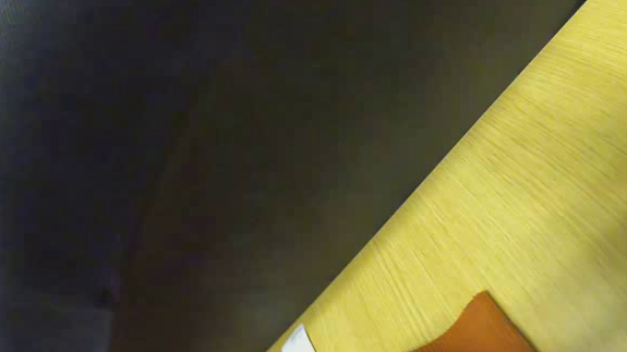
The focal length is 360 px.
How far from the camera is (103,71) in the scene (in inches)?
5.03

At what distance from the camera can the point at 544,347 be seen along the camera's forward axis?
0.491 ft

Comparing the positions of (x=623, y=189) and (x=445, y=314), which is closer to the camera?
(x=623, y=189)

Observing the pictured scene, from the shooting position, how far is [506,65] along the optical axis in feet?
0.814

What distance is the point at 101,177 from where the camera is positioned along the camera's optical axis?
15.5 centimetres

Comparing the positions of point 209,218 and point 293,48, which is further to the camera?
point 209,218

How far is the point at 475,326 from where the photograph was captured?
18.9 cm

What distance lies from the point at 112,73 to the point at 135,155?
5.0cm

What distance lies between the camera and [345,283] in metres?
0.325

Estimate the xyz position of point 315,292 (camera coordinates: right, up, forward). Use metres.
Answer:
(0.001, -0.132, 0.333)

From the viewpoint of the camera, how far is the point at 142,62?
0.137 m

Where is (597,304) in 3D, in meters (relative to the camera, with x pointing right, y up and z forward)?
(0.162, -0.072, 0.138)

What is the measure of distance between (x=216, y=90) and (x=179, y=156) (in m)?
0.043

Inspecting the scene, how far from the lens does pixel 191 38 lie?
0.143 m

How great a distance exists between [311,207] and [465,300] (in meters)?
0.134

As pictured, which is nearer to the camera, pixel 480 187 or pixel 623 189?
pixel 623 189

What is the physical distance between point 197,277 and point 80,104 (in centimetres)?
16.4

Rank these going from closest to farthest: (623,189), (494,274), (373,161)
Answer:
(623,189), (494,274), (373,161)

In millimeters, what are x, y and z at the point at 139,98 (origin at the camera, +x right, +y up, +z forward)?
(-80, 45, 146)

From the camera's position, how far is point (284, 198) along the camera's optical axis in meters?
0.231

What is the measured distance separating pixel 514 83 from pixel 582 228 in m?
0.166

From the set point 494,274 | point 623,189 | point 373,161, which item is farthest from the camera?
point 373,161

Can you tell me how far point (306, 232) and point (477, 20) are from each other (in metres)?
0.218
